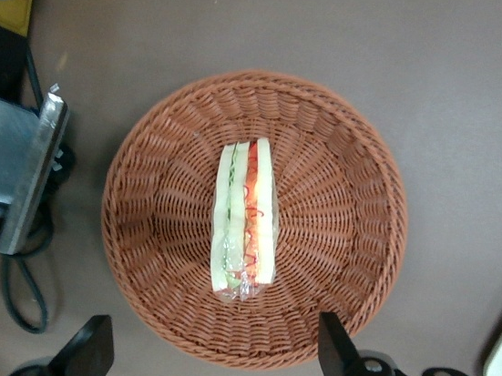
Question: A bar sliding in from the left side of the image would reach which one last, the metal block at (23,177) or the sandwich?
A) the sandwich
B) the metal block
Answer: A

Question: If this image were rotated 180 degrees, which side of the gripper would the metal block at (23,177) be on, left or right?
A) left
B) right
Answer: B

